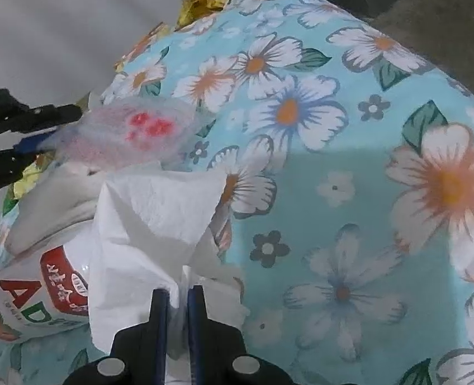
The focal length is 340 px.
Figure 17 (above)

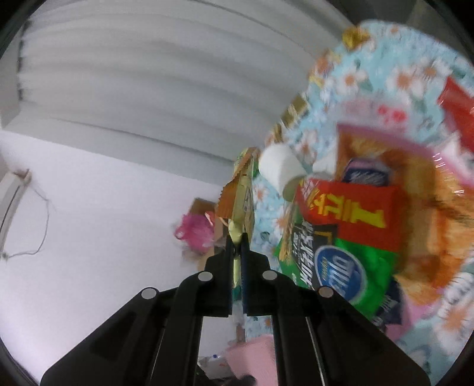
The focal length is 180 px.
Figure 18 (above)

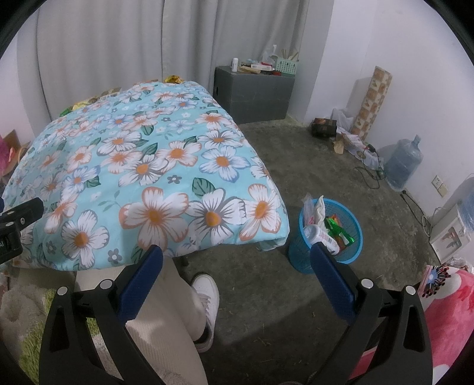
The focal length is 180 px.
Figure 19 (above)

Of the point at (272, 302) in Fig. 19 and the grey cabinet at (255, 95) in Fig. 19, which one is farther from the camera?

The grey cabinet at (255, 95) in Fig. 19

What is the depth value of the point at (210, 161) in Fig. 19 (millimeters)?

222 millimetres

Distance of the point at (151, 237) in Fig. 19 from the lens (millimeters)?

152 millimetres

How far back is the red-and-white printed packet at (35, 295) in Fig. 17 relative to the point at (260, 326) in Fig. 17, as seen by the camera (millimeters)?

32 millimetres

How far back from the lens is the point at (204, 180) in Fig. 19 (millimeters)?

197 millimetres

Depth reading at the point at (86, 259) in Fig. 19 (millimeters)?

132 millimetres

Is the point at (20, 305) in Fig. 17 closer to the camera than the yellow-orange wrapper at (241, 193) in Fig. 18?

Nope

